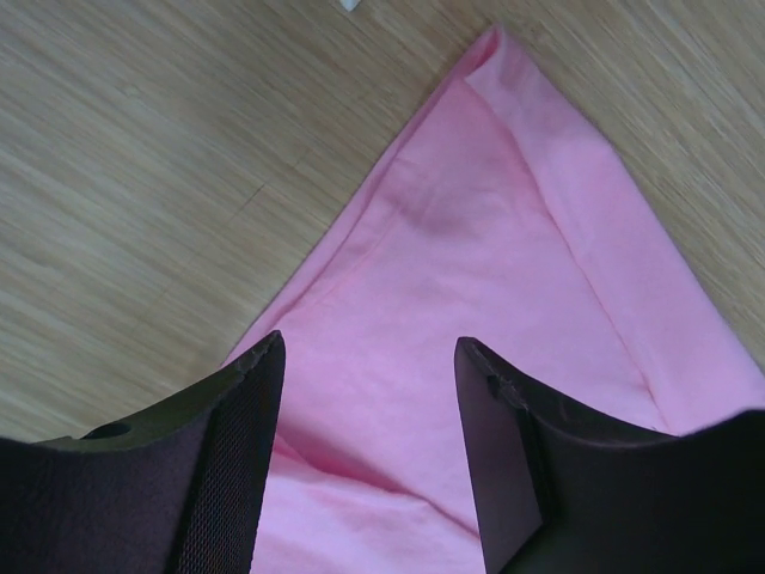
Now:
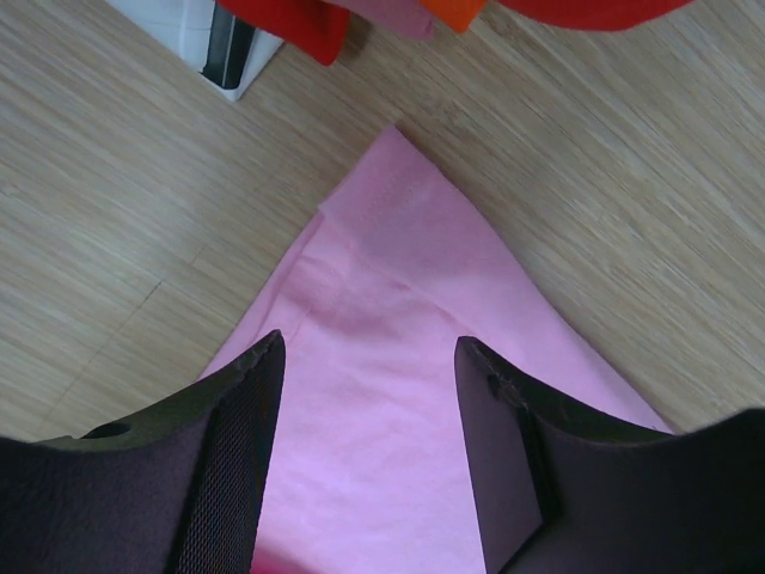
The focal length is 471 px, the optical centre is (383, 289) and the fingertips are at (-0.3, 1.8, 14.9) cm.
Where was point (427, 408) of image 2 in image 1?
[496, 308]
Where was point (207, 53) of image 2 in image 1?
out of view
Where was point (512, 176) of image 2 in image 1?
[585, 93]
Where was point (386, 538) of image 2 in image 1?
[446, 436]
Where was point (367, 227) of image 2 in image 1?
[457, 134]
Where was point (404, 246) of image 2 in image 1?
[489, 152]
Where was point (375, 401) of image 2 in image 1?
[450, 301]
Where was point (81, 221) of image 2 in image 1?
[196, 124]
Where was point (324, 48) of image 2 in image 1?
out of view
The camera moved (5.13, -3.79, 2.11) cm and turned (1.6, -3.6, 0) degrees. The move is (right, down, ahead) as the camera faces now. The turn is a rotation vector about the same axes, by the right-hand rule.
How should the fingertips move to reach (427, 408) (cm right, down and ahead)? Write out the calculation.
Same point in image 1: (496, 308)
Lens distortion: small
With the camera's turn undone = (496, 308) rotated by (-1.6, 3.6, 0) degrees = (528, 322)
Parallax in x = 528 - 427 = 101 px
Pixels from centre = 528 - 383 = 145 px
Depth = (focal length · move right - pixels from centre · move ahead) / parallax = (471 · 5.13 - 145 · 2.11) / 101 = (2416.23 - 305.95) / 101 = 2110.28 / 101 = 20.9 cm
Right of the camera = (x - centre x) · depth / focal length = (427 - 383) · 20.9 / 471 = 2.0 cm
Down from the camera = (y - centre y) · depth / focal length = (408 - 289) · 20.9 / 471 = 5.3 cm
From the fingertips = (right, down, depth) - fingertips = (2.0, 5.3, 20.9) - (-0.3, 1.8, 14.9) = (2.3, 3.5, 6.0) cm
Would closing now pinch that exact spot? no
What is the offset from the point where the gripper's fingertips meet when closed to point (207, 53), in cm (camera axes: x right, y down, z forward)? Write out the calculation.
Same point in image 1: out of view, so can't triangulate
Depth by eye ≈ 15.2 cm
Right of the camera = (x - centre x) · depth / focal length = (207 - 383) · 15.2 / 471 = -5.7 cm
Down from the camera = (y - centre y) · depth / focal length = (53 - 289) · 15.2 / 471 = -7.6 cm
From the fingertips = (right, down, depth) - fingertips = (-5.7, -7.6, 15.2) - (-0.3, 1.8, 14.9) = (-5.4, -9.4, 0.3) cm
Would closing now pinch that exact spot? no
